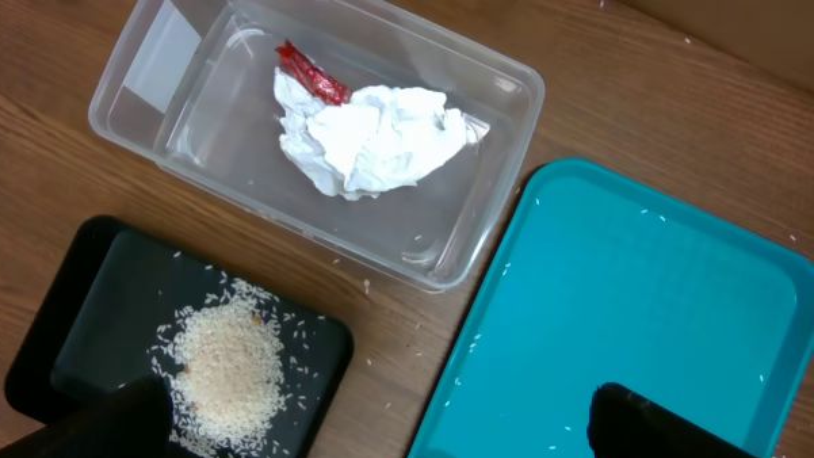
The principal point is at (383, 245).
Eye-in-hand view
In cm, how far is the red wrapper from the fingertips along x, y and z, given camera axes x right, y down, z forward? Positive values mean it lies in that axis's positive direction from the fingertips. (-6.3, -19.0, 29.9)
